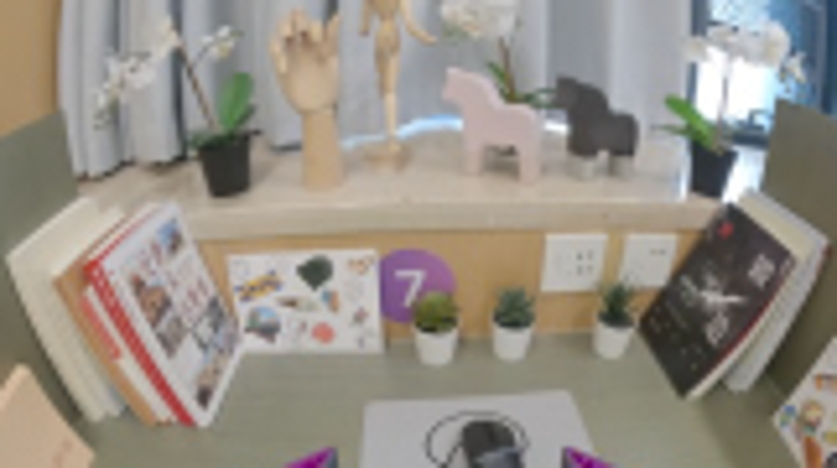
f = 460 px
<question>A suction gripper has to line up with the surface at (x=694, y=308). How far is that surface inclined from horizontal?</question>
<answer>64°</answer>
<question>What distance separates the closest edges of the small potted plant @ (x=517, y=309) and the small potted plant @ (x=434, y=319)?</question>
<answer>5.2 centimeters</answer>
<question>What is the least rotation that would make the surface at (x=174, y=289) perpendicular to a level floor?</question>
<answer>13°</answer>
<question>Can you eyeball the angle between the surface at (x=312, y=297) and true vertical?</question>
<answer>9°</answer>
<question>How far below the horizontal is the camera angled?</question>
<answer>25°</answer>
